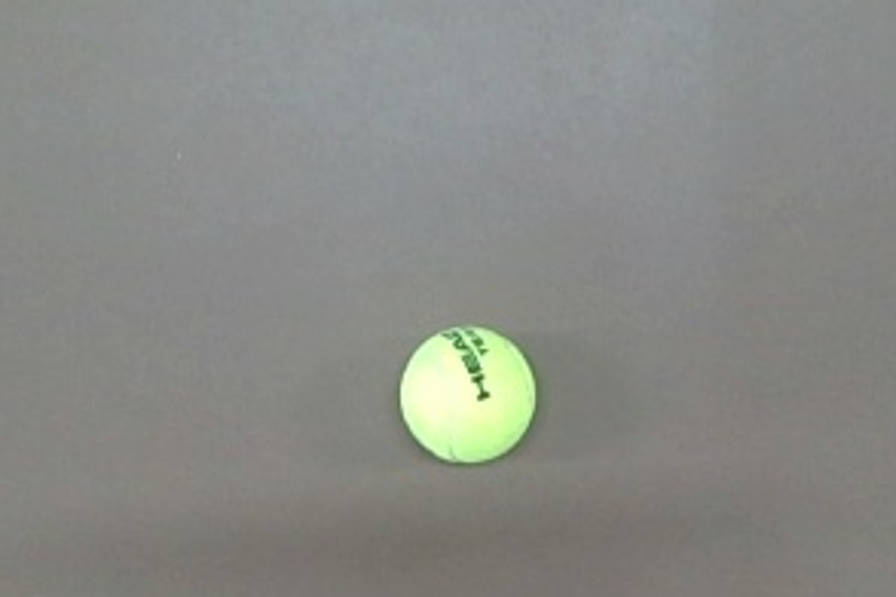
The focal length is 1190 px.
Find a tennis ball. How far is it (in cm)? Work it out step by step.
Position in the image: (469, 378)
Opposite edges: (467, 329), (467, 463)
Size in pixels = 463 - 329 = 134 px
Actual size ~ 6.4 cm
Distance = focal length * actual size / size in pixels = 1190 * 6.4 / 134 = 56.8 cm
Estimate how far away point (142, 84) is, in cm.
59.5
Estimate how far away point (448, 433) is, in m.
0.562
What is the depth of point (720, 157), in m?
0.599
